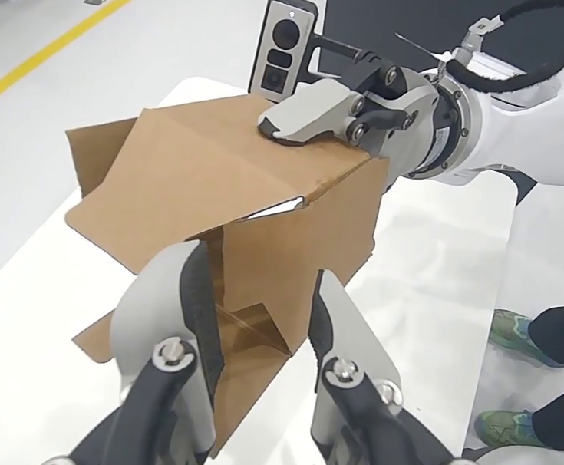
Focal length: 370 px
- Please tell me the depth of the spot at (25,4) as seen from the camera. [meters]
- 2.247 meters
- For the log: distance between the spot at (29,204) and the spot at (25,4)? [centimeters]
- 168.1 centimeters
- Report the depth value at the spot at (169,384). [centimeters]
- 7.8 centimeters
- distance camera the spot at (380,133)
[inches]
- 7.7 inches
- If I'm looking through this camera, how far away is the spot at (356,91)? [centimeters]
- 18.9 centimeters
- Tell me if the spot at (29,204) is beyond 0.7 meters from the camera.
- yes
